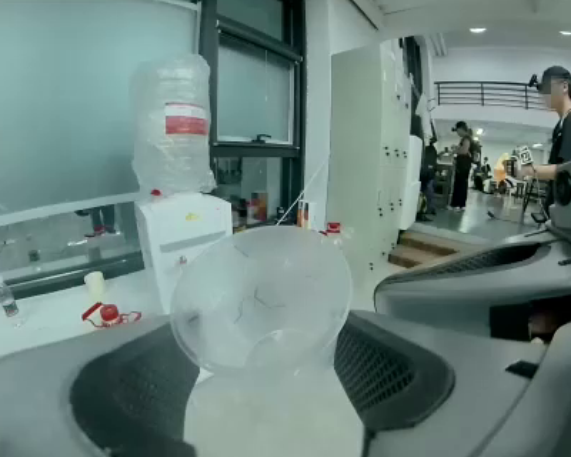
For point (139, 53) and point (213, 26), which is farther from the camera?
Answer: That would be point (213, 26).
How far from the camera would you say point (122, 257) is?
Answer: I'd estimate 104.6 centimetres.
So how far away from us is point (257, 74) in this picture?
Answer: Roughly 134.4 centimetres.
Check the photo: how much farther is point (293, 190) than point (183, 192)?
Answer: Around 126.5 centimetres deeper.
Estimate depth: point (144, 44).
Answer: 77.4 centimetres, roughly.
